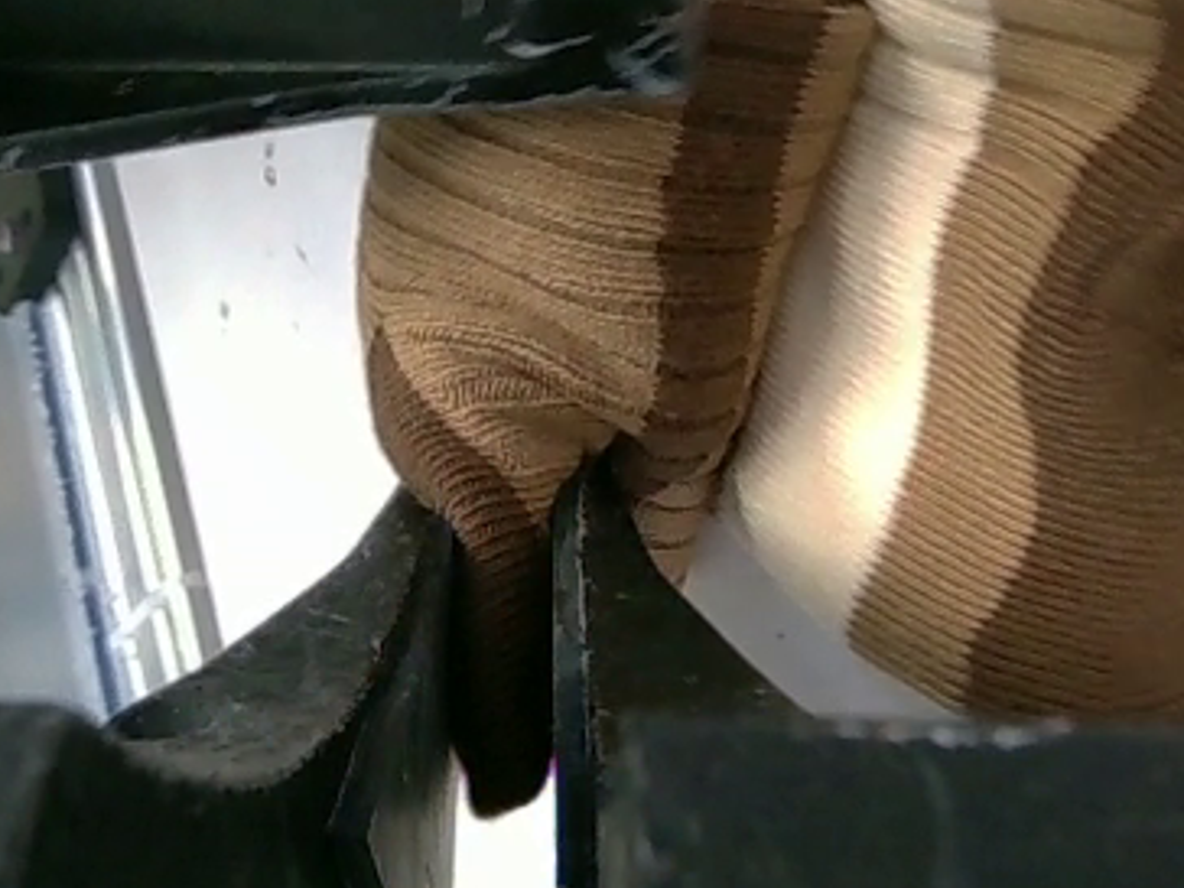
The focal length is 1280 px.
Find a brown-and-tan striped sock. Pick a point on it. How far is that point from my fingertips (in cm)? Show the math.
Where the fingertips would meet: pixel (521, 477), depth ≈ 14.9 cm
Brown-and-tan striped sock: pixel (574, 268), depth ≈ 12.3 cm
Ahead = object depth - fingertip depth = 12.3 - 14.9 = -2.6 cm
Right of the fingertips ≈ 0.6 cm
Down from the fingertips ≈ -2.3 cm
Straight-line distance = √(ahead² + right² + down²) = √((-2.6)² + 0.6² + (-2.3)²) = 3.5 cm
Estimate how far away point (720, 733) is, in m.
0.034
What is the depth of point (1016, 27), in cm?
10.5
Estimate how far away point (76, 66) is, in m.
0.113
